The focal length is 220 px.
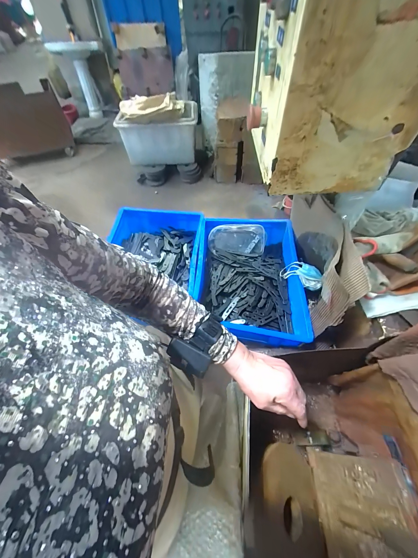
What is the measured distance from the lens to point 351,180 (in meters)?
0.38

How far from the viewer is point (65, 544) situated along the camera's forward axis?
0.13 m

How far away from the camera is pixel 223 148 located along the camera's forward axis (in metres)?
1.94

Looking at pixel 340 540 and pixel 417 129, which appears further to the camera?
pixel 340 540

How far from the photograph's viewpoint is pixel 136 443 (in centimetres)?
17.1

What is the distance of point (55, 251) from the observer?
19.6 centimetres

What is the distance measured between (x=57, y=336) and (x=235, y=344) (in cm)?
26.2

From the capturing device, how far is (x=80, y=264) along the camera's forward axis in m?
0.23

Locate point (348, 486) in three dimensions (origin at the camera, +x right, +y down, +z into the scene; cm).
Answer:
(23.1, 34.4, 36.6)

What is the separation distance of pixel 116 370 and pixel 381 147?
0.46 m

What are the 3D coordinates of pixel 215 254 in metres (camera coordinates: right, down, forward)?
(0.022, -0.085, 0.769)

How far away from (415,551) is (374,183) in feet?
1.61

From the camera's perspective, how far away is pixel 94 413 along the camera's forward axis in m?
0.16

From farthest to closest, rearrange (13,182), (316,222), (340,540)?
(316,222)
(340,540)
(13,182)

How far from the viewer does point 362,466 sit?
13.87 inches

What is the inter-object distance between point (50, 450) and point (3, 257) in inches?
5.20

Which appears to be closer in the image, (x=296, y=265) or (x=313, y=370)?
(x=313, y=370)

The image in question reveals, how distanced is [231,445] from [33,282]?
457 millimetres

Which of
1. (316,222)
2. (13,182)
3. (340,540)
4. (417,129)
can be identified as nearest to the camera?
(13,182)

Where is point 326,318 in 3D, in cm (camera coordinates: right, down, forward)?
(26.1, 8.8, 49.0)

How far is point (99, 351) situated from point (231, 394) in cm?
38.5

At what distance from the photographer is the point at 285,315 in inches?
25.10

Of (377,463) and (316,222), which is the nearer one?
(377,463)
